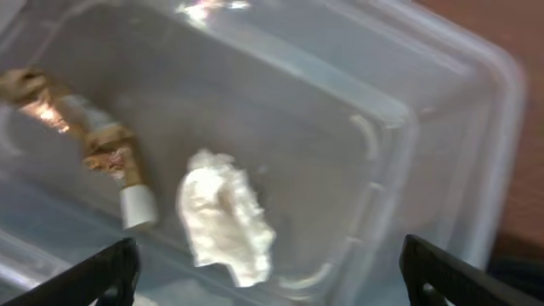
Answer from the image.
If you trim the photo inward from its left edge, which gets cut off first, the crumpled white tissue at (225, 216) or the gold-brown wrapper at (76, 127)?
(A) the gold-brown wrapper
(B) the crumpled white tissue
A

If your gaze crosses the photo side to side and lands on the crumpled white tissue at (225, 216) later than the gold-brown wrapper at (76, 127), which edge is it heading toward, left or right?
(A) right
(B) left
A

